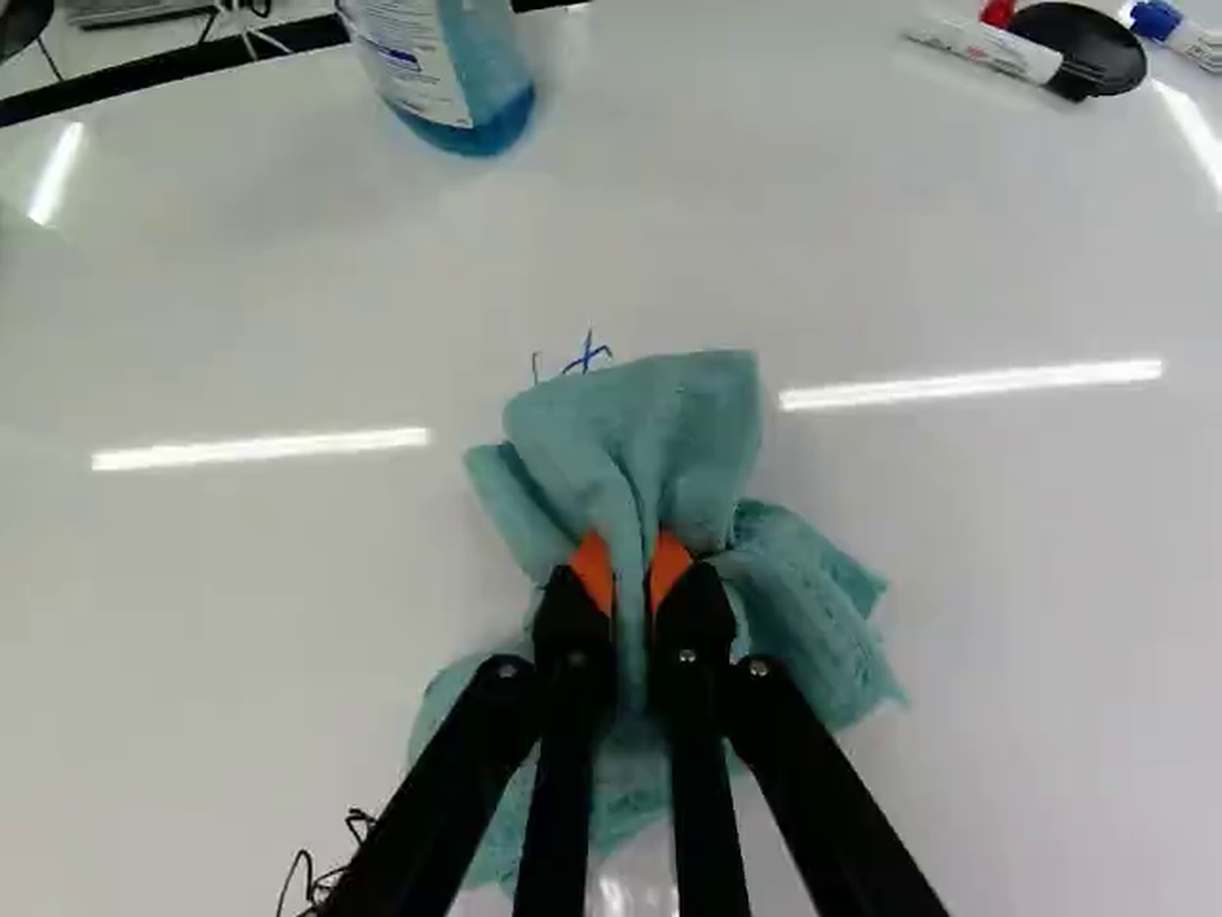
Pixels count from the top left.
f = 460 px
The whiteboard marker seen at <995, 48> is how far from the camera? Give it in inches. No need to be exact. 10 in
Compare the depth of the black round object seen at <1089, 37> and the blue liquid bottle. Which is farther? The black round object
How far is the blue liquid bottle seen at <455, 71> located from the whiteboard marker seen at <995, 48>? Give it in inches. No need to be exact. 13 in
